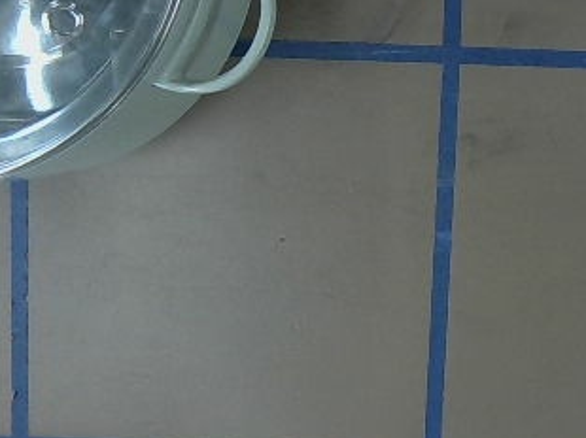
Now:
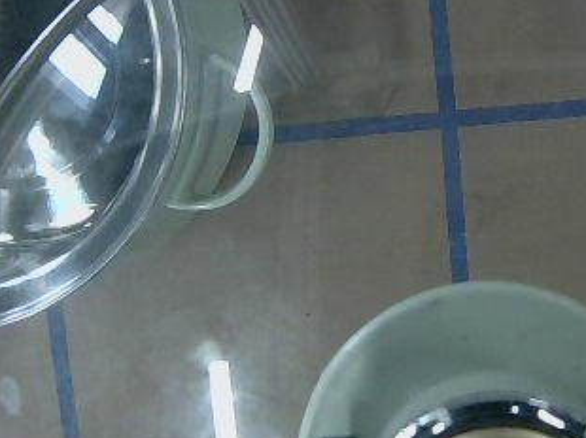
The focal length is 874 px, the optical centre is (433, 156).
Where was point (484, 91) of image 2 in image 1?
[492, 29]
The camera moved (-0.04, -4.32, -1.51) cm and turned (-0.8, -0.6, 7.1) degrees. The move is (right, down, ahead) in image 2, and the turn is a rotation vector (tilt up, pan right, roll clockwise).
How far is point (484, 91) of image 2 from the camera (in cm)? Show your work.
Same point in image 1: (492, 29)
Lens distortion: small
With the camera's turn undone = (492, 29) rotated by (0.8, 0.6, -7.1) degrees = (484, 10)
Disparity in y = 10 - 91 = -81 px
Pixels from centre = 10 - 156 = -146 px
Depth = (focal length * move down - pixels from centre * move ahead) / disparity = (874 * (-4.32) - (-146) * (-1.51)) / (-81) = (-3775.68 - 220.46) / (-81) = -3996.14 / (-81) = 49.3 cm
